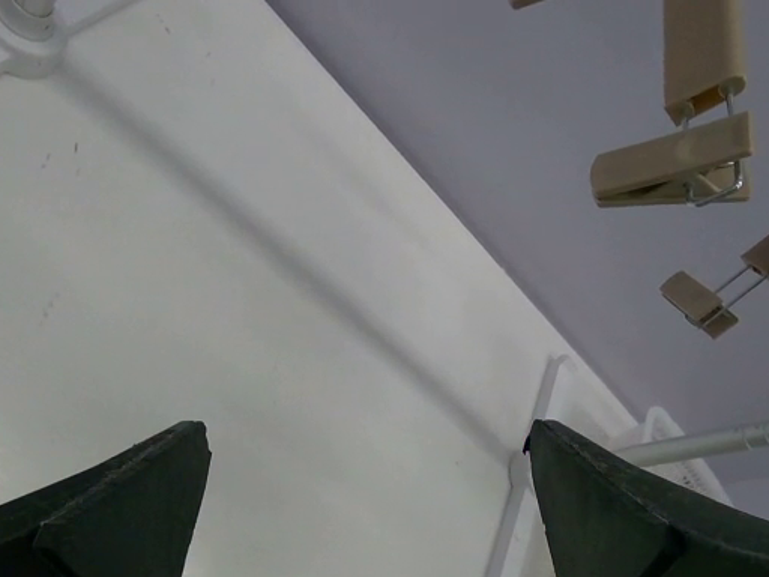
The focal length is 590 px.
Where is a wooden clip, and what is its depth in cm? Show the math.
Position in the image: (703, 29)
Opposite edges: (664, 62), (742, 62)
Size in pixels = 742 - 664 = 78 px
Real size: about 3.1 cm
Depth = focal length * real size / size in pixels = 590 * 3.1 / 78 = 23.4 cm
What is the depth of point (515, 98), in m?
0.60
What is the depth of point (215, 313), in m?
0.47
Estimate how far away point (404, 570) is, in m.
0.54
